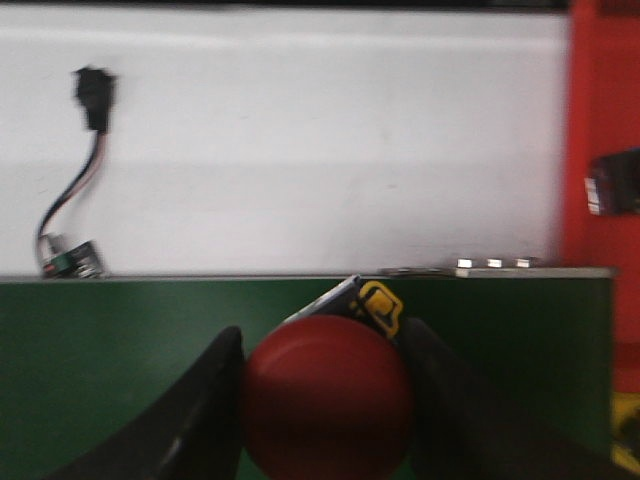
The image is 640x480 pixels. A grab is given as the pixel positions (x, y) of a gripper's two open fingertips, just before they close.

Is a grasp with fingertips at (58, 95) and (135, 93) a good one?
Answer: Yes

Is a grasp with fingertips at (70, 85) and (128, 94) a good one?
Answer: Yes

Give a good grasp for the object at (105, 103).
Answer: [[65, 96], [128, 105]]

